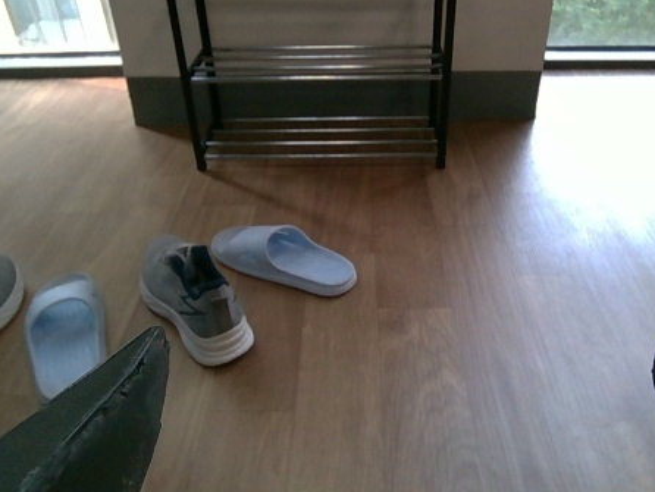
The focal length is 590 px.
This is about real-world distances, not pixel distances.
The distance of the spot at (351, 292) from the spot at (44, 109) is about 102.7 centimeters.
Relative to the camera, the spot at (582, 216) sits at a depth of 102.3 centimeters.
The actual distance between the spot at (96, 112) and the spot at (582, 216) is close to 114.2 centimeters.
